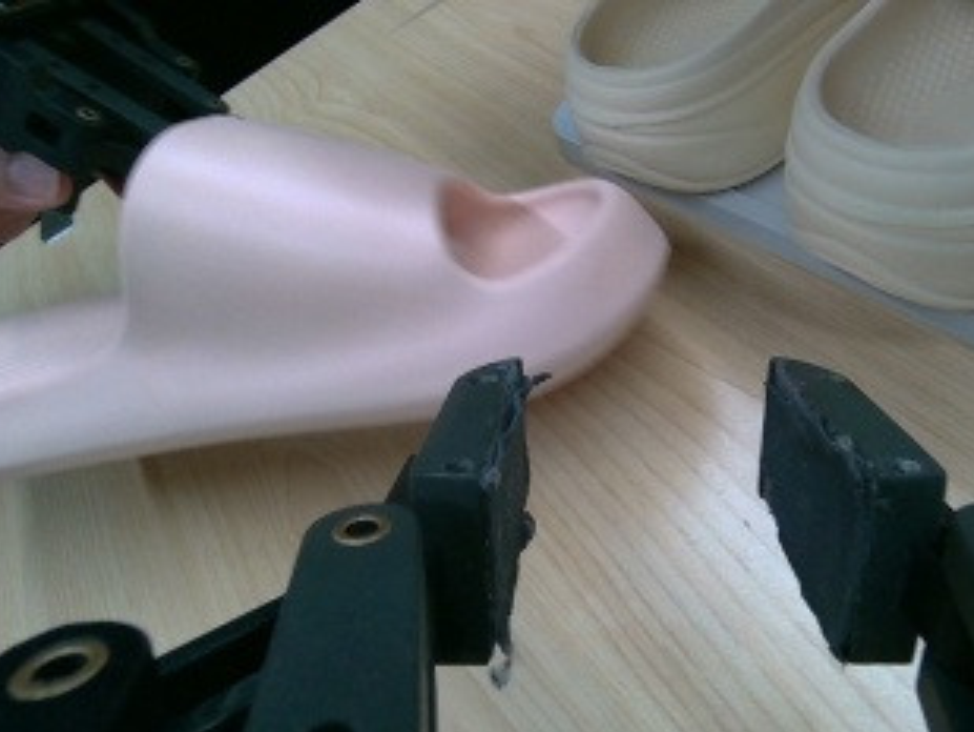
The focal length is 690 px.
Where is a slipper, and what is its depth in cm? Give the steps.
Location: (335, 276)
Opposite edges: (265, 127), (306, 430)
Span in the image = √((306 - 265)² + (430 - 127)²) = 306 px
Real span ≈ 8.5 cm
Depth = focal length × real span / span in the image = 690 × 8.5 / 306 = 19.2 cm
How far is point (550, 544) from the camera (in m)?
0.20
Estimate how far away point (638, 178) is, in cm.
24.7
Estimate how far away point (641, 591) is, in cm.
18.7
